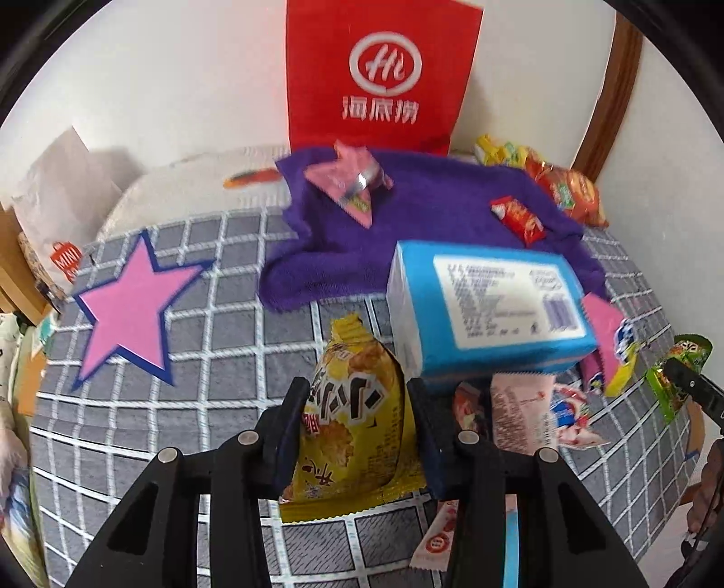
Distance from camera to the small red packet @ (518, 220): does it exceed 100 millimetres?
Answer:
yes
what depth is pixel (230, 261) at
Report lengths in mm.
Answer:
229 millimetres
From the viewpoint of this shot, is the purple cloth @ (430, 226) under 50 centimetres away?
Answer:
yes
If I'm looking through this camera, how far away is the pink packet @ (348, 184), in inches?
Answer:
9.6 inches
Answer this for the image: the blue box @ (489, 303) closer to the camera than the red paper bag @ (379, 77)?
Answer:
yes
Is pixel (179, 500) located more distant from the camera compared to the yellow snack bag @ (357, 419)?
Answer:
no
